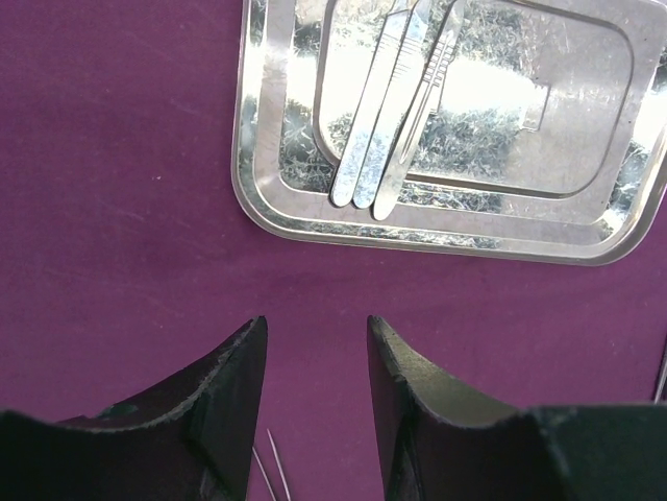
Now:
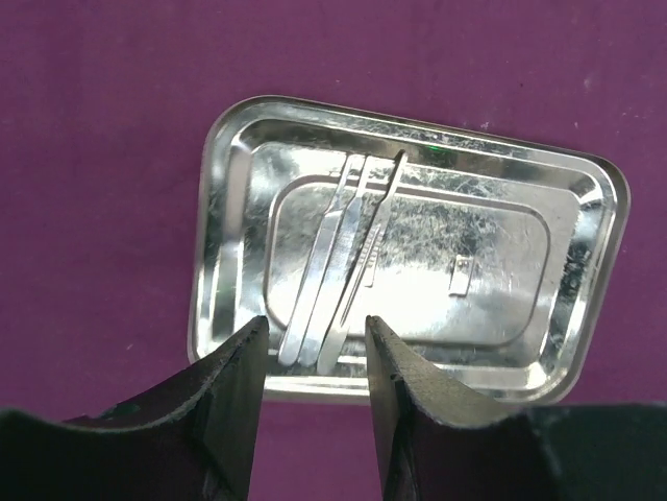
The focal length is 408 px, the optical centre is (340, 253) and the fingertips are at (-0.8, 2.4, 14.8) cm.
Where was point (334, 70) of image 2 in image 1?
out of view
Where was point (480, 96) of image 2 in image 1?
out of view
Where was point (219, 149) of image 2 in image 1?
out of view
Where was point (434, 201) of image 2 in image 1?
[511, 8]
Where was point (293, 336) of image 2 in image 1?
[347, 173]
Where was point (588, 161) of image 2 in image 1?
out of view
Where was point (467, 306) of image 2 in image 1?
[537, 144]
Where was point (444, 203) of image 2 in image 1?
[523, 10]
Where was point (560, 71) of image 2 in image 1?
out of view
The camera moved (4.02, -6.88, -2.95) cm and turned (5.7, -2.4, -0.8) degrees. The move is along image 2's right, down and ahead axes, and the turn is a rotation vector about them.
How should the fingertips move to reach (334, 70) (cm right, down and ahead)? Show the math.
Match in image 1: out of view, so can't triangulate
Depth ≈ 21.2 cm
Right of the camera = (x - centre x) · depth / focal length = (334 - 340) · 21.2 / 408 = -0.3 cm
Down from the camera = (y - centre y) · depth / focal length = (70 - 253) · 21.2 / 408 = -9.5 cm
From the fingertips = (right, down, depth) - fingertips = (-0.3, -9.5, 21.2) - (-0.8, 2.4, 14.8) = (0.5, -11.9, 6.4) cm
Is that point where the fingertips would close? no
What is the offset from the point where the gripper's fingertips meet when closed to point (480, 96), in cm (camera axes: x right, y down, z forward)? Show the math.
Match in image 1: out of view, so can't triangulate
Depth ≈ 22.6 cm
Right of the camera ≈ 7.9 cm
Down from the camera ≈ -8.8 cm
From the fingertips = (right, down, depth) - fingertips = (7.9, -8.8, 22.6) - (-0.8, 2.4, 14.8) = (8.7, -11.2, 7.8) cm
Is that point where the fingertips would close? no
